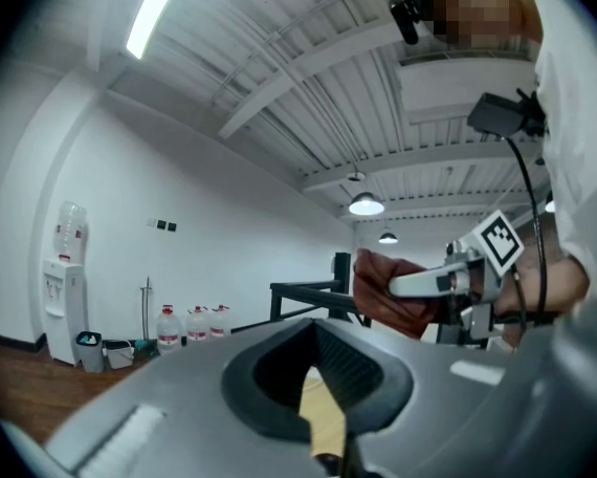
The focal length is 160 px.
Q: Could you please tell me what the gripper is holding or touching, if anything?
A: The gripper does not appear to be clearly holding anything.
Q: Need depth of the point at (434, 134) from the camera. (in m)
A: Around 1.48 m.
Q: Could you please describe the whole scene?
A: This is a wide-angle view of a large white-walled room with exposed beams, a metal ceiling and hanging lamps. Along the wall on the left are a water dispenser, bins and several large water bottles with red caps. On the right, a person in a white top holds a device bearing a black-and-white square marker, while a grey body with a dark opening fills the foreground.
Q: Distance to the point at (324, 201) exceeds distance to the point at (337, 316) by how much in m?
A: 2.29 m, approximately.
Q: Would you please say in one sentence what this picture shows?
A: It shows a fisheye view of a white industrial-style room, with a person holding a marker-tagged device on the right and grey equipment in the foreground.
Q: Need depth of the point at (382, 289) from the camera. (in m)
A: The camera is 0.20 m from the point at (382, 289).
